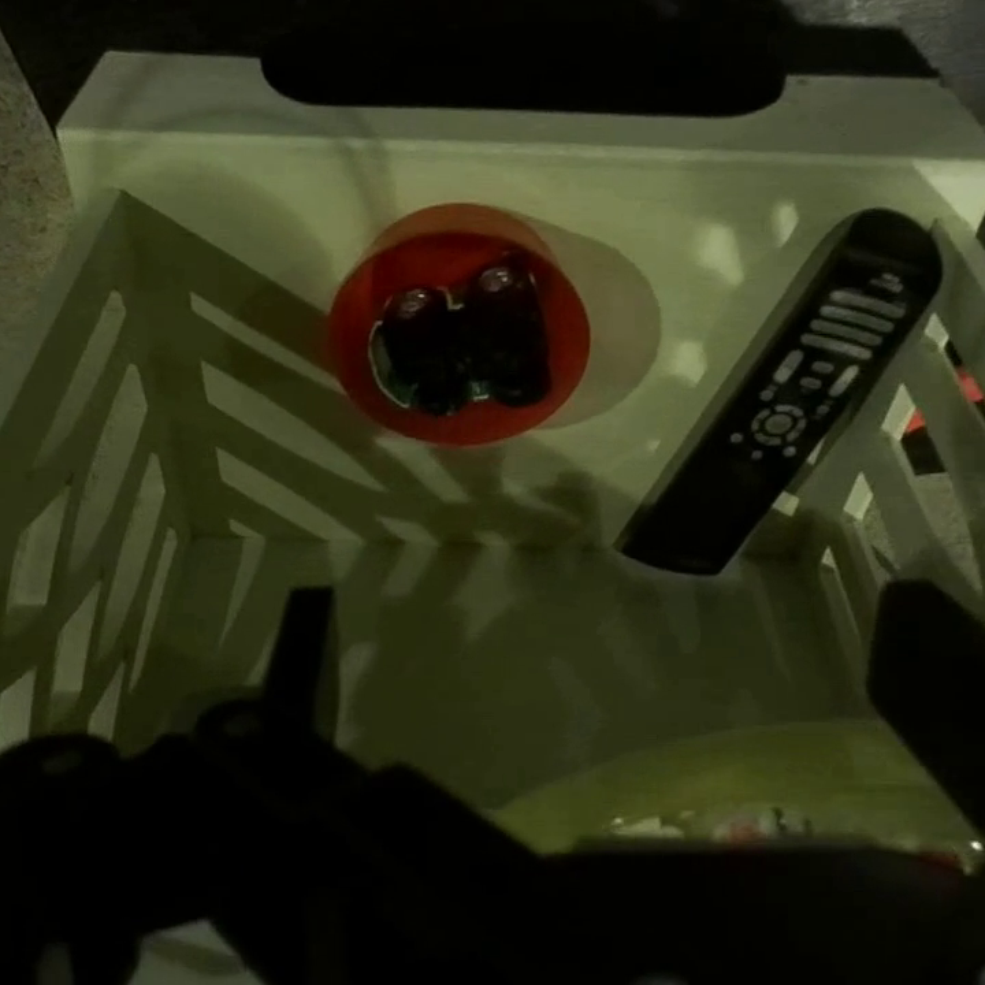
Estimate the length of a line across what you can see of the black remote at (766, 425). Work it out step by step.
Actual size ≈ 23.7 cm
Edge pixels: (661, 568), (916, 223)
Size in pixels = √((916 − 661)² + (568 − 223)²) = 429 px
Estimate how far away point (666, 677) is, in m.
0.561
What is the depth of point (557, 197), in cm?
45.6
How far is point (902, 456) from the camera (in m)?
0.502
